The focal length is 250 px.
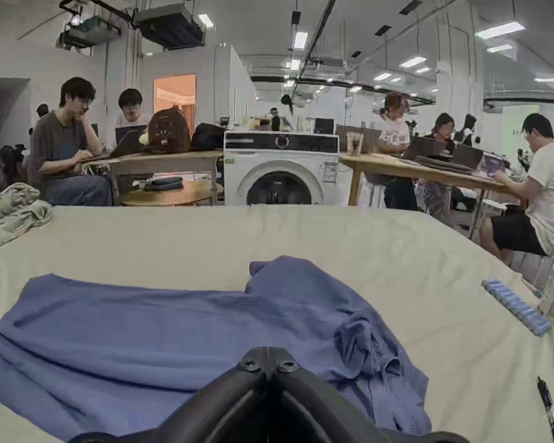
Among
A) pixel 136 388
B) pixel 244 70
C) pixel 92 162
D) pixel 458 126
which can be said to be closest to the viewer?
pixel 136 388

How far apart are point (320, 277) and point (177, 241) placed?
380 millimetres

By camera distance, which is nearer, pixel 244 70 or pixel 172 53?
pixel 172 53

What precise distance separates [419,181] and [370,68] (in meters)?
6.857

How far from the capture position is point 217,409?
2.42 inches

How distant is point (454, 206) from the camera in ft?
10.718

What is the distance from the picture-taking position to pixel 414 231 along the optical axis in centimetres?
74.2

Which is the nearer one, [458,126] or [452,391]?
[452,391]

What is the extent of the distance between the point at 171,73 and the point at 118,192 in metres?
5.132

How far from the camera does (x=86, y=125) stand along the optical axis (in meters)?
1.323

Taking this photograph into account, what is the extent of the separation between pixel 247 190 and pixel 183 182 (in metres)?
0.986

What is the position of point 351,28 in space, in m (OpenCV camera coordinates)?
(2.287, -5.907, 6.094)

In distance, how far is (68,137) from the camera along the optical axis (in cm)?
124.0

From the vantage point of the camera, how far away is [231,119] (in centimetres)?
582.6

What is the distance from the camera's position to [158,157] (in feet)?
4.099

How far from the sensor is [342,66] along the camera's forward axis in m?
6.976

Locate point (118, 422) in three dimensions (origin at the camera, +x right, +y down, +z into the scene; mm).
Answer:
(-162, 204, 168)

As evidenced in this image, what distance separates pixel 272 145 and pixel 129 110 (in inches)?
55.56

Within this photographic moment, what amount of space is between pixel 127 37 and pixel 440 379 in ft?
22.861

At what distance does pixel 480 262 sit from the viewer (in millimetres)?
550

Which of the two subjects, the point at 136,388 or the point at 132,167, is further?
the point at 132,167

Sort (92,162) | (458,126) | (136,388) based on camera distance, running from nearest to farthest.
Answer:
(136,388) < (92,162) < (458,126)

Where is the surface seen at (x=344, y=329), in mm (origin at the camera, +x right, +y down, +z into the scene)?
(90, 140, 304)
